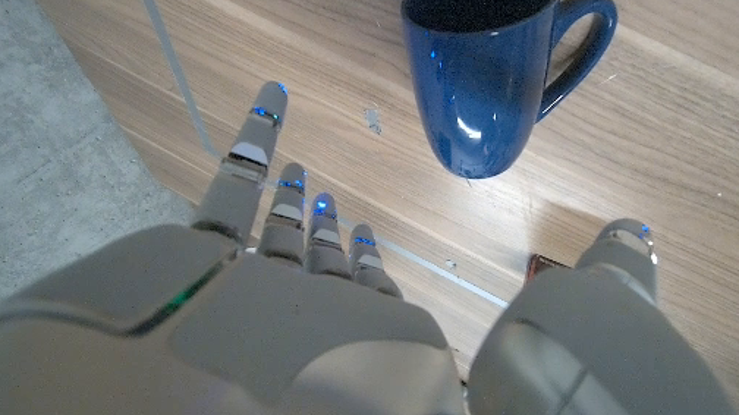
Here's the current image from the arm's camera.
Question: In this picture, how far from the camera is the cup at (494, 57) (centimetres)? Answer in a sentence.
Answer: Measured from the camera, the cup at (494, 57) is 15.1 cm away.

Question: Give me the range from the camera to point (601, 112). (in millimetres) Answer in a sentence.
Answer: The camera sees point (601, 112) at a depth of 214 mm.

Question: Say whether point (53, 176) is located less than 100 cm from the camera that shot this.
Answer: yes

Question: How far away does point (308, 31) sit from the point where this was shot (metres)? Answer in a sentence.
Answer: Point (308, 31) has a depth from the camera of 0.292 m.

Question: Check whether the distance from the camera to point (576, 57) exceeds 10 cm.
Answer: yes

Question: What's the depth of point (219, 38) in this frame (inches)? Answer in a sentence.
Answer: The distance from the camera to point (219, 38) is 14.0 in.

